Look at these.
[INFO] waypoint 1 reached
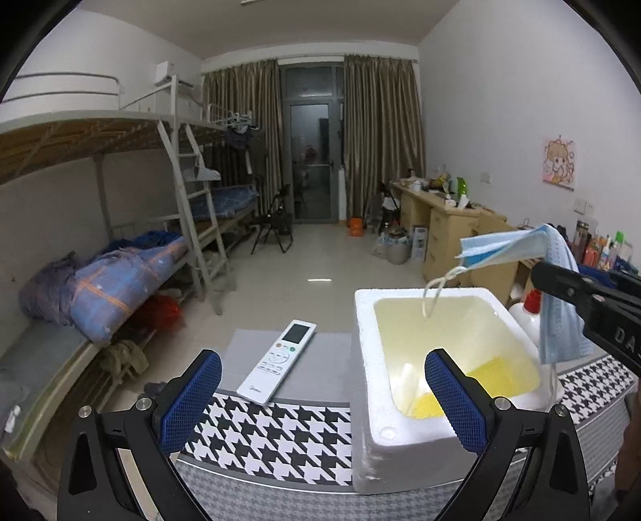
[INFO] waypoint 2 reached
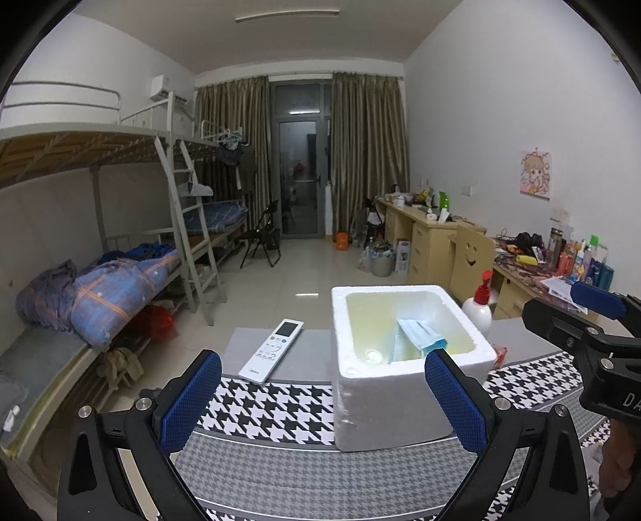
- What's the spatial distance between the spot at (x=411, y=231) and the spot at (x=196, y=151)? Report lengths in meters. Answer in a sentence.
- The spot at (x=196, y=151) lies at a distance from the spot at (x=411, y=231) of about 2.64 metres.
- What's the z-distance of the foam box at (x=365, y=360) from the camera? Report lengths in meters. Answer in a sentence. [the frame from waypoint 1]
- The range from the camera to the foam box at (x=365, y=360) is 0.18 metres.
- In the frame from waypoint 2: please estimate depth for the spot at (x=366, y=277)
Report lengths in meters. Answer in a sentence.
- Measured from the camera, the spot at (x=366, y=277) is 2.59 metres away.
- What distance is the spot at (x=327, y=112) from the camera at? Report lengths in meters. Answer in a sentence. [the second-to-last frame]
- Seen from the camera, the spot at (x=327, y=112) lies at a depth of 3.11 metres.
